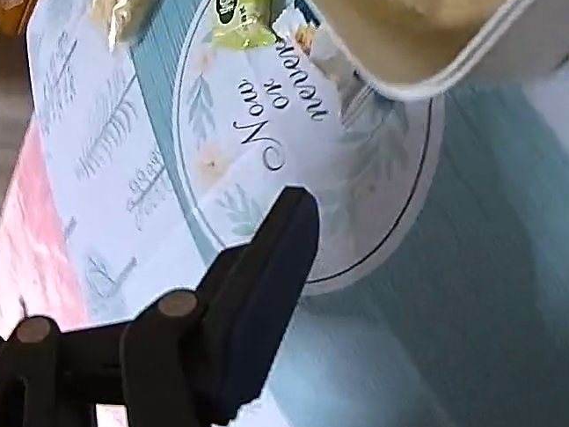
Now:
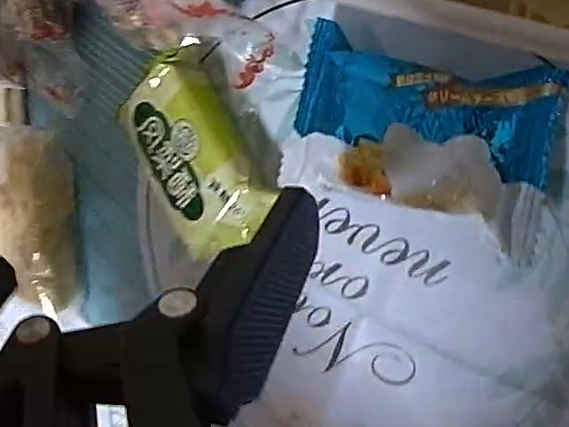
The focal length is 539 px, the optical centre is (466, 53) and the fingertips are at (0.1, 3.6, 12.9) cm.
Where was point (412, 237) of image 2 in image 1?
[318, 88]
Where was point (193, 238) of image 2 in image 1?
[218, 33]
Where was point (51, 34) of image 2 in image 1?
out of view
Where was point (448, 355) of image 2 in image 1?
[301, 164]
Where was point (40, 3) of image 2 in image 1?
out of view
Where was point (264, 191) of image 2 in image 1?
[264, 26]
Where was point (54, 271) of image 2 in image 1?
[128, 15]
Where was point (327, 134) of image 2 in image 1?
[301, 11]
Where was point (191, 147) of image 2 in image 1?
out of view
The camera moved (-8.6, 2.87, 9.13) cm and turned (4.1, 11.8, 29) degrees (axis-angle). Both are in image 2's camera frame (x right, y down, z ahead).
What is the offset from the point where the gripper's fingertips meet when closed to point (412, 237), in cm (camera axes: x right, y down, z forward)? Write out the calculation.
Match in image 1: (318, 88)
Lens distortion: small
Corrected for the turn = (318, 88) rotated by (-4.1, -11.8, -29) degrees = (242, 233)
Parallax in x = 242 − 412 = -170 px
Pixels from centre = 242 − 466 = -224 px
Depth = (focal length × move right − pixels from centre × move ahead) / parallax = (539 × (-8.6) − (-224) × 9.13) / (-170) = (-4635.4 − (-2045.12)) / (-170) = -2590.28 / (-170) = 15.2 cm
Right of the camera ≈ -1.6 cm
Down from the camera ≈ 5.4 cm
From the fingertips = (right, down, depth) − fingertips = (-1.6, 5.4, 15.2) − (0.1, 3.6, 12.9) = (-1.7, 1.8, 2.3) cm
Between the fingers? no
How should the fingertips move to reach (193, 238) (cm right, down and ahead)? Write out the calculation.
Match in image 1: (218, 33)
Lens distortion: noticeable, but triangulation still works here
Corrected for the turn = (218, 33) rotated by (-4.1, -11.8, -29) degrees = (105, 240)
Parallax in x = 105 − 193 = -88 px
Pixels from centre = 105 − 466 = -361 px
Depth = (focal length × move right − pixels from centre × move ahead) / parallax = (539 × (-8.6) − (-361) × 9.13) / (-88) = (-4635.4 − (-3295.93)) / (-88) = -1339.47 / (-88) = 15.2 cm
Right of the camera ≈ -8.9 cm
Down from the camera ≈ 6.0 cm
From the fingertips = (right, down, depth) − fingertips = (-8.9, 6.0, 15.2) − (0.1, 3.6, 12.9) = (-9.0, 2.4, 2.3) cm
Between the fingers? no
